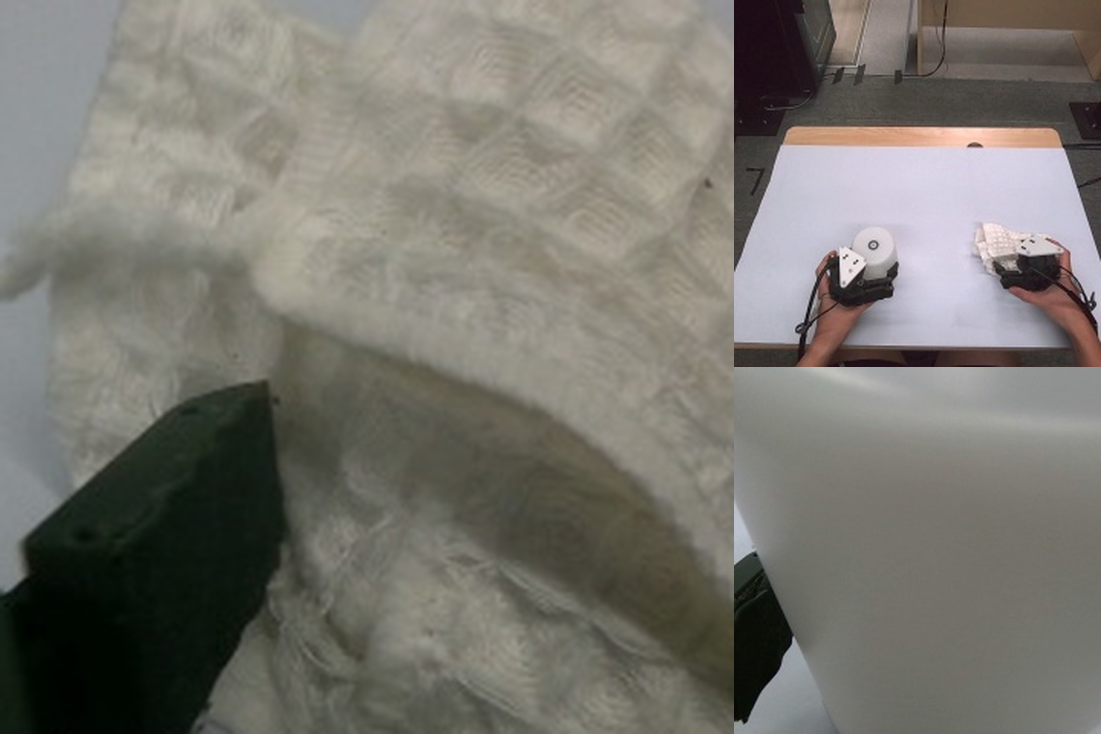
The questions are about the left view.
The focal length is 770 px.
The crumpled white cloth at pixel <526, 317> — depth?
~7.3 cm

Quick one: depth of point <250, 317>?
~8.8 cm

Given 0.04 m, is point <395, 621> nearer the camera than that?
no

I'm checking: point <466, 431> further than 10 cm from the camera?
no

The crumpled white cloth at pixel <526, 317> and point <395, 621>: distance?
~3.3 cm

